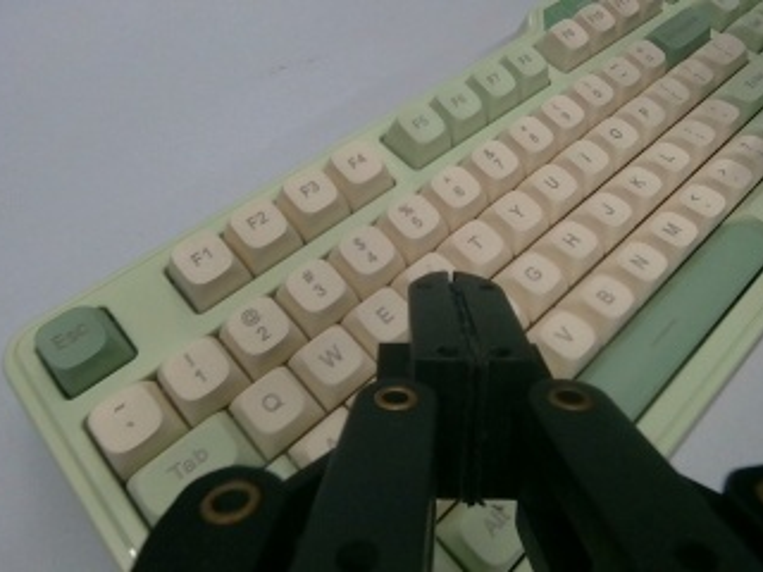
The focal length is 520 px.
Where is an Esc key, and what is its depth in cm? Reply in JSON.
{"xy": [79, 349], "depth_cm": 12.9}
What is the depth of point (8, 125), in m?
0.230
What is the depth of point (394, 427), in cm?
6.3
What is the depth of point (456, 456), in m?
0.076
